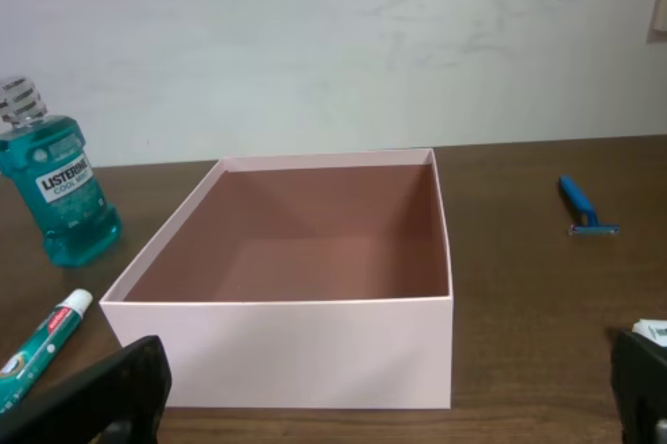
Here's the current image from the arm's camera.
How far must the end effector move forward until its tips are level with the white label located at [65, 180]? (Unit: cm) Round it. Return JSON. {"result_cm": 30}
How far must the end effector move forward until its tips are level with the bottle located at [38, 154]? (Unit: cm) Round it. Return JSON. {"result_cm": 29}
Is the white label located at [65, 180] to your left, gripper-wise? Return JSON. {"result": true}
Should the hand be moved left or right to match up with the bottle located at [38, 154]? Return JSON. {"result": "left"}
